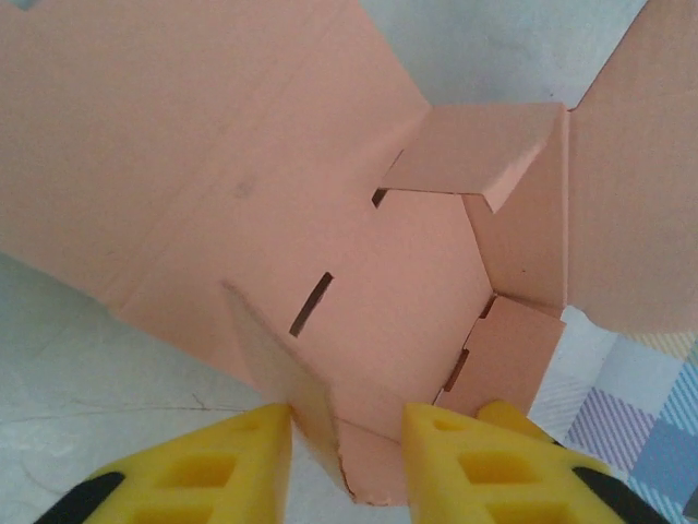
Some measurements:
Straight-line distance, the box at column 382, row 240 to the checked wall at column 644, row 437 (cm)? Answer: Approximately 62.6 cm.
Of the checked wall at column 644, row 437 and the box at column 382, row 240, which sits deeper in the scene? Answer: The checked wall is the farther one.
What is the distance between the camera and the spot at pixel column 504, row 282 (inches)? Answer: Looks like 8.9 in.
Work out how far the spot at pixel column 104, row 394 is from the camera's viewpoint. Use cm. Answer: Somewhere near 10.8 cm.
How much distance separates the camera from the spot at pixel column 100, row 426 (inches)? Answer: Roughly 4.3 in from the viewpoint.
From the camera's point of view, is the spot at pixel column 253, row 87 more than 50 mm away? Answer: yes
